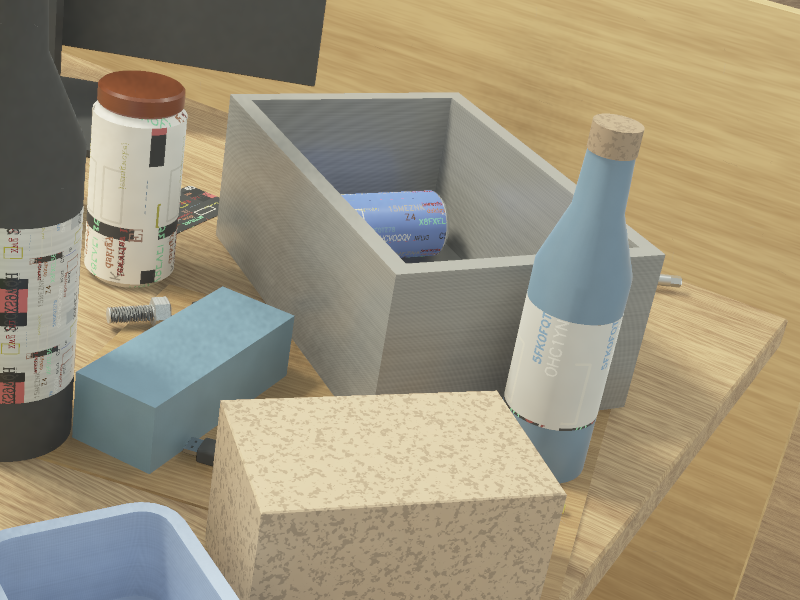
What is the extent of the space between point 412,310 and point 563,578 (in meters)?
0.18

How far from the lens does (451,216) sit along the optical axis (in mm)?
1141

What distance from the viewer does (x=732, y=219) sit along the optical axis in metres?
1.31

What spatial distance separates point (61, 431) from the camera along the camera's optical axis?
0.81 meters

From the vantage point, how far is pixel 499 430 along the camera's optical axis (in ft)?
2.41

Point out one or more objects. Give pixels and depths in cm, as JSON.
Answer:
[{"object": "bolt", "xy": [141, 312], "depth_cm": 95.0}, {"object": "jar", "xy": [135, 178], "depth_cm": 96.3}]

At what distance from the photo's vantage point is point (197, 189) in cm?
118.2

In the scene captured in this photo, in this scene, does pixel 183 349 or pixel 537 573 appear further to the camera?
pixel 183 349

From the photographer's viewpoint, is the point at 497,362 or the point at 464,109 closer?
the point at 497,362

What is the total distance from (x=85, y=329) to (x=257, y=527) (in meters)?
0.35

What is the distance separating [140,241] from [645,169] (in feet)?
1.84

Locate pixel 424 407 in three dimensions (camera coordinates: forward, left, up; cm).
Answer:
(74.4, -1.3, -5.8)

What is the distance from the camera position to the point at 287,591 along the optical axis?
66.8cm

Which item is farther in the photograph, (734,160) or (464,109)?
(734,160)

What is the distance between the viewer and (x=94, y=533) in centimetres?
67.9

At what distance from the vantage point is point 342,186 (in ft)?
3.68

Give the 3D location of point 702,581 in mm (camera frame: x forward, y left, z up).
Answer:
(1467, -323, -301)

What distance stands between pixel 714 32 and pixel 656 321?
323mm
